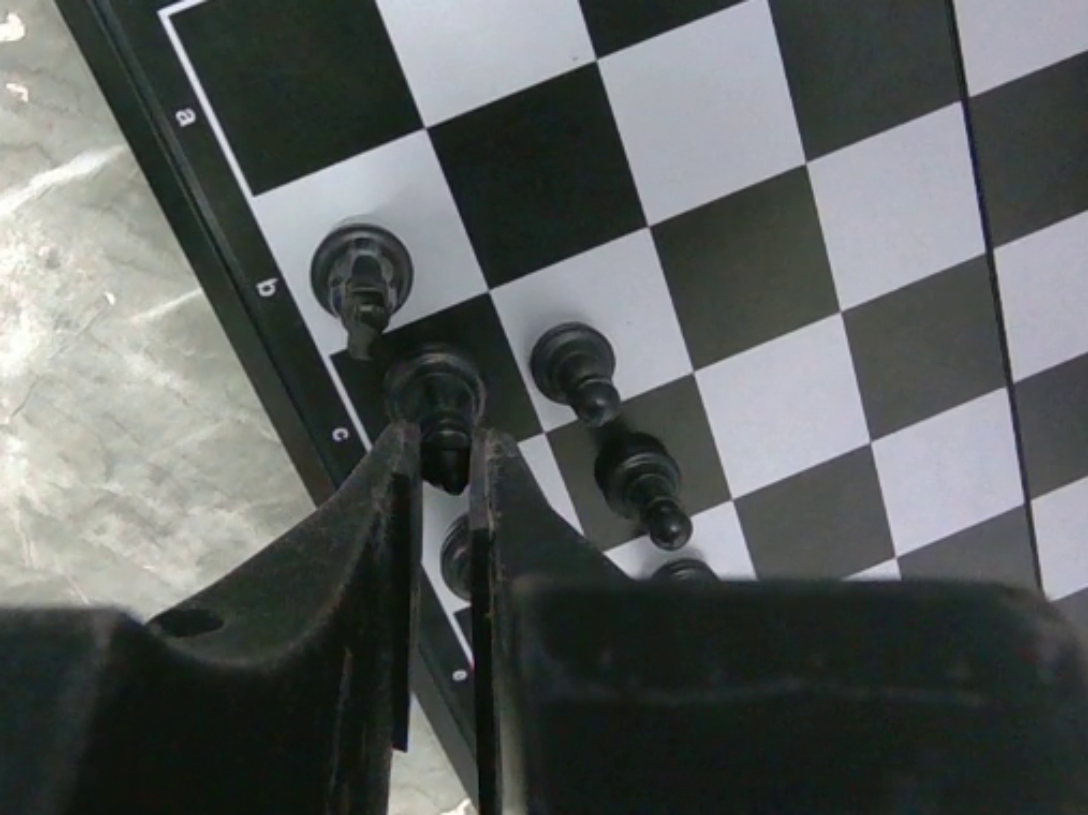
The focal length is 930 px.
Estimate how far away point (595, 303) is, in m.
0.17
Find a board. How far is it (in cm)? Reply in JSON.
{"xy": [868, 114], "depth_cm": 17.1}
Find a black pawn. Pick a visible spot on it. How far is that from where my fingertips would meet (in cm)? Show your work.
Where the fingertips would meet: pixel (453, 451), depth ≈ 14.9 cm
Black pawn: pixel (576, 359), depth ≈ 17.3 cm
Ahead = object depth - fingertip depth = 17.3 - 14.9 = 2.4 cm
Right of the fingertips ≈ 2.2 cm
Down from the fingertips ≈ -1.4 cm
Distance = √(ahead² + right² + down²) = √(2.4² + 2.2² + (-1.4)²) = 3.5 cm
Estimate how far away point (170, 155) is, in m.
0.15
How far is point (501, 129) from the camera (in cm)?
16.1
